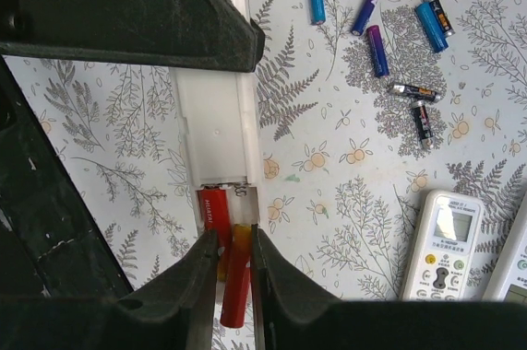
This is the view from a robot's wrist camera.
Camera distance of the red-wrapped cylindrical battery at pixel 238,275?
Approximately 14.2 cm.
how far do I still have to push forward to be even with the remote control at pixel 447,231
Approximately 8.5 cm.
How far do I shift left or right to line up with the red-wrapped cylindrical battery at pixel 238,275?
Right by 0.2 cm.
For alignment with the remote control at pixel 447,231, is a rightward move of the end effector required? Answer yes or no.
Yes.
